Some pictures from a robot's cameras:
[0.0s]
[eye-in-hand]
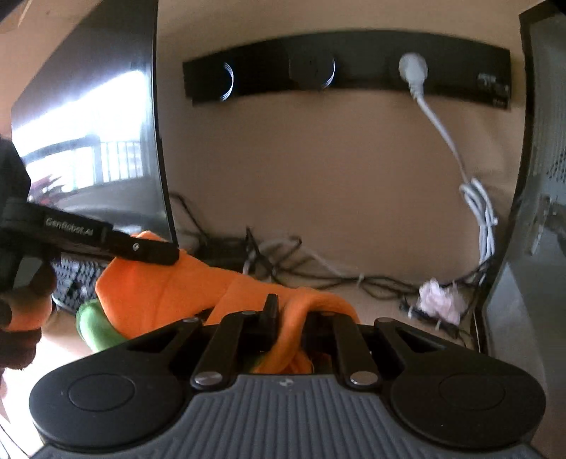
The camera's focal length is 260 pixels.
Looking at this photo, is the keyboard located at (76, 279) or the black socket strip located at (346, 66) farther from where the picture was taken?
The keyboard
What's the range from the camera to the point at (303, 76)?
0.310 m
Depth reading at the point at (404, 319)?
0.345 m
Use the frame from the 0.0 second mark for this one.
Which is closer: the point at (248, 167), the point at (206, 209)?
The point at (248, 167)
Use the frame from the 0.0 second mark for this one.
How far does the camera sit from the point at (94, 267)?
0.412 m
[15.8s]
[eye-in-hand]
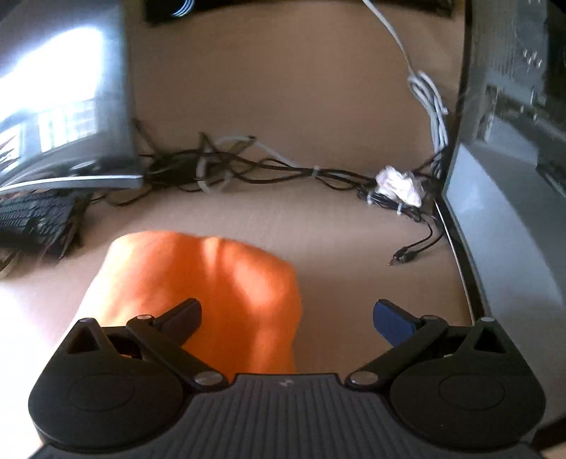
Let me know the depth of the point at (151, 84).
0.380 m
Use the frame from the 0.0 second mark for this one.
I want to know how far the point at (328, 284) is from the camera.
0.416 m
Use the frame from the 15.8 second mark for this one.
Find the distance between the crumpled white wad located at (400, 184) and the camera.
0.330 m
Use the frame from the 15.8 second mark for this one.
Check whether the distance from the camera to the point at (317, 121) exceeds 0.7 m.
No
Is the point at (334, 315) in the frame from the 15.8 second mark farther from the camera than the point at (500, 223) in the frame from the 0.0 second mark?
No
